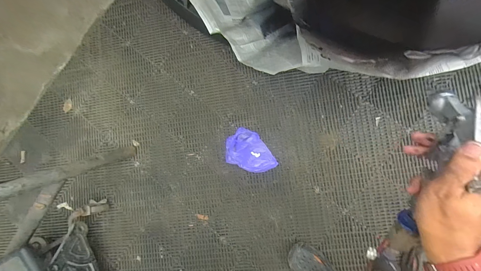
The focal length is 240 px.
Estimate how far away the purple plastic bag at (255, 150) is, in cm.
96.5
